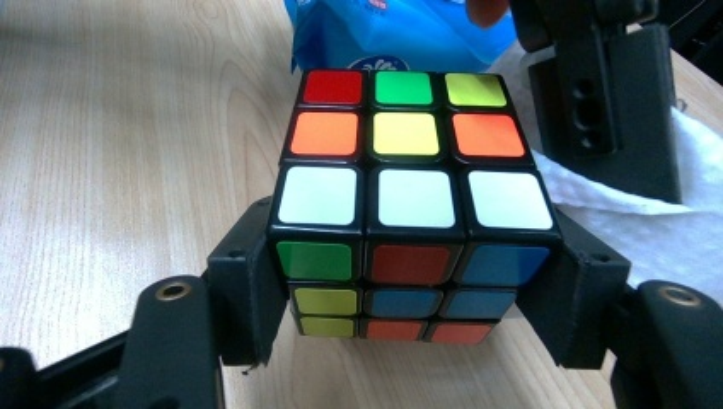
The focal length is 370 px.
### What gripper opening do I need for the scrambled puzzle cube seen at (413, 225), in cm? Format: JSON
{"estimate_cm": 5}

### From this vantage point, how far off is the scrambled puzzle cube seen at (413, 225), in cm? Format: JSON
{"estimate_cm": 7}

